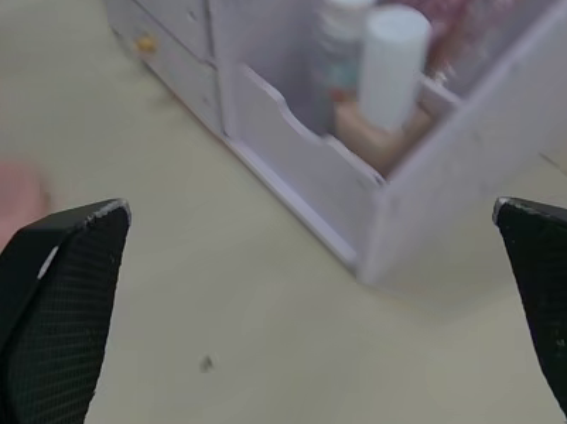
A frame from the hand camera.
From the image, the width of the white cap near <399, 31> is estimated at 2.4 cm.
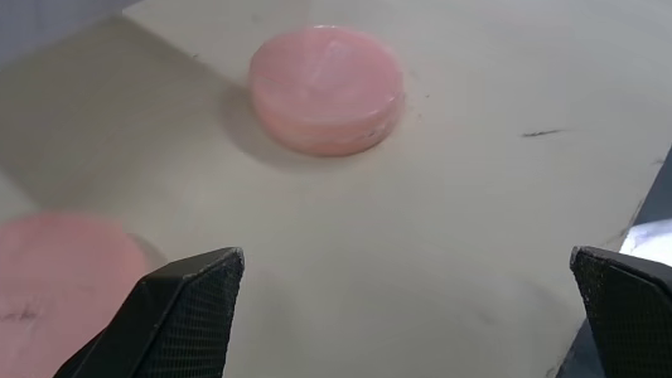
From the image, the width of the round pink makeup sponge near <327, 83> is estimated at 5.3 cm.
